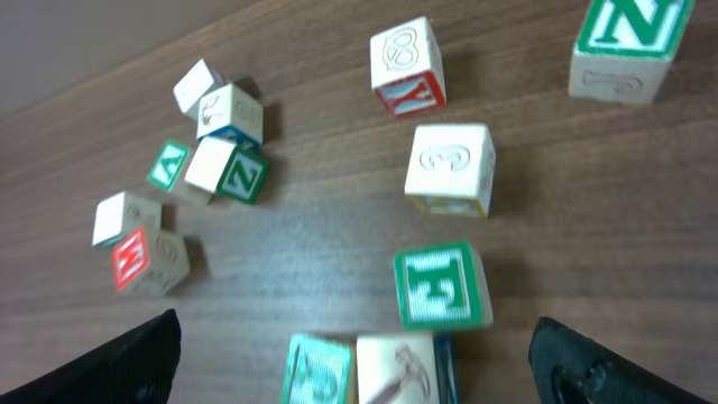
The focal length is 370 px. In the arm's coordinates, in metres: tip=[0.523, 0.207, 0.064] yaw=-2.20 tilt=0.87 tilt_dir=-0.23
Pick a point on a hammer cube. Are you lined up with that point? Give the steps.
Hammer cube: at (395, 368)
Spot straight below the gripper: (406, 335)
Error right in the image ≈ -0.005 m
Error up in the image ≈ -0.012 m
Image right, in the arm's axes = (cos(yaw), sin(yaw)) = (cos(-2.20), sin(-2.20)) = (-0.589, -0.808)
Image up, in the arm's axes = (-sin(yaw), cos(yaw)) = (0.808, -0.589)
Move = error right · image right + error up · image up = -0.005 · (-0.589, -0.808) + (-0.012) · (0.808, -0.589) = (-0.007, 0.011) m
Target = tip + move = (0.523, 0.207) + (-0.007, 0.011) = (0.516, 0.218) m
Distance to move = √((-0.007)² + 0.011²) = 0.013 m
Lined up (within 0.02 m)? 0.013 < 0.02, so yes
